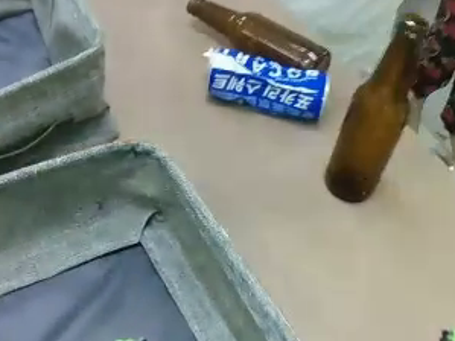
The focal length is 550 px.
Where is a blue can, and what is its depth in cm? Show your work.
Pixel: (254, 81)
Edges: (211, 71), (324, 100)
Span in pixels = sqrt((324 - 211)^2 + (100 - 71)^2) = 117 px
Real span ≈ 12.1 cm
Distance from the camera = focal length * real span / span in pixels = 550 * 12.1 / 117 = 56.9 cm
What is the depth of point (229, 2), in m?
0.725
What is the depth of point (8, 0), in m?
0.606
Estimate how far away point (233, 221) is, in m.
0.489
